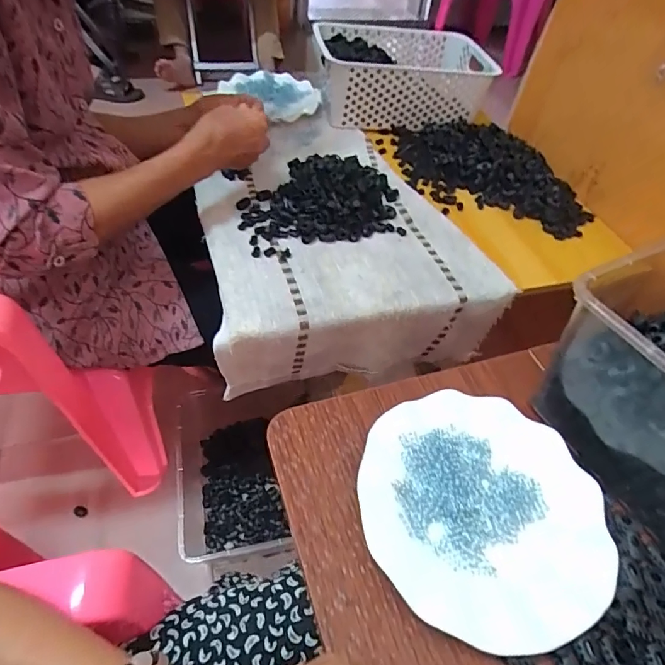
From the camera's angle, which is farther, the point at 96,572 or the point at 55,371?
the point at 55,371

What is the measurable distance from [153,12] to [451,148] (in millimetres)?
2148

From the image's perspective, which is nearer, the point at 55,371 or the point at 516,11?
the point at 55,371

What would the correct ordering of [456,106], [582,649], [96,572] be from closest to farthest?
[582,649]
[96,572]
[456,106]

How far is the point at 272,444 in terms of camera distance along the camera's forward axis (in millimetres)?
374

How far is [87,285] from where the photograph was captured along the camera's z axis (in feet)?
1.850

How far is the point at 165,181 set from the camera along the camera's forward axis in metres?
0.524

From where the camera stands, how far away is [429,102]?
2.531ft

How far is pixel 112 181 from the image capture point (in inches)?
19.16

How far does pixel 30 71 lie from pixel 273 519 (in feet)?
2.382

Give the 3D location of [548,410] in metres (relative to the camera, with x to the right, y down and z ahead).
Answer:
(0.195, 0.070, 0.400)

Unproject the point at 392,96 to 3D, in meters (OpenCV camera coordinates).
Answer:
(0.100, -0.397, 0.747)

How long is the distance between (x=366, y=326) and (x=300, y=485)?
0.735 feet

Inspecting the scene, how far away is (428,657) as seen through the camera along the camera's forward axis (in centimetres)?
29.2

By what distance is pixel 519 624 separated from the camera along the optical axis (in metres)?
0.288

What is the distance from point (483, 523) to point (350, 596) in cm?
11.3

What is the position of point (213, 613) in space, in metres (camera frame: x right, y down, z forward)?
(-0.103, 0.241, 0.381)

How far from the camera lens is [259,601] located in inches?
15.24

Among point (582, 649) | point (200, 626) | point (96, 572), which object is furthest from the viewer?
point (200, 626)

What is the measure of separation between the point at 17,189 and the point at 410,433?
0.432m

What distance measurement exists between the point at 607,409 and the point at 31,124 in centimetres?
60.8

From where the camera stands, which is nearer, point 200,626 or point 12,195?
point 200,626

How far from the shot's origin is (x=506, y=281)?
22.64 inches
